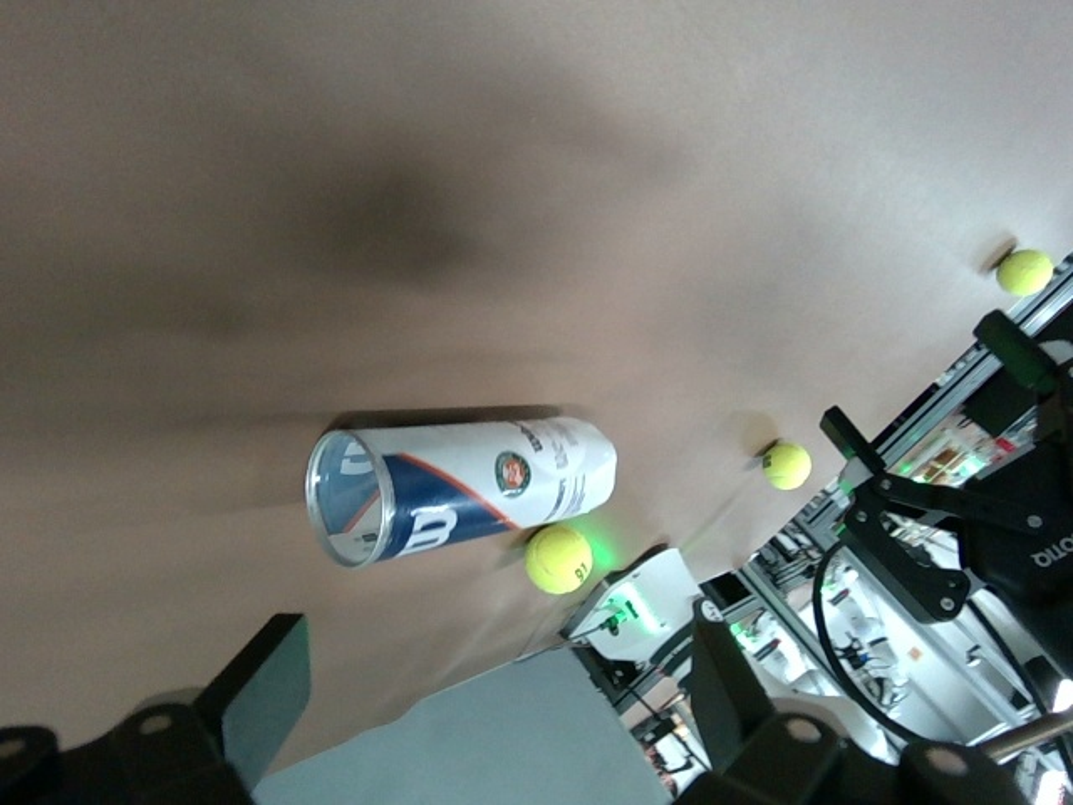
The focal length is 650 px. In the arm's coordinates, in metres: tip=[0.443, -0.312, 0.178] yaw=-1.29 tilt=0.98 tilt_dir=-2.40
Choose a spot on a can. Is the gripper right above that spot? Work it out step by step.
Can: at (389, 490)
Going straight down, the gripper lands at: (254, 260)
Gap right in the picture: about 0.009 m
Gap up in the picture: about -0.110 m
Picture right, in the arm's axes = (cos(yaw), sin(yaw)) = (cos(-1.29), sin(-1.29)) = (0.277, -0.961)
Picture up, in the arm's axes = (-sin(yaw), cos(yaw)) = (0.961, 0.277)
Move = gap right * picture right + gap up * picture up = 0.009 * (0.277, -0.961) + (-0.110) * (0.961, 0.277) = (-0.103, -0.039) m
Goal = tip + move = (0.443, -0.312) + (-0.103, -0.039) = (0.340, -0.351) m
Length of the move = sqrt((-0.103)^2 + (-0.039)^2) = 0.110 m
Lined up (within 0.02 m)? 0.110 >= 0.02, so no
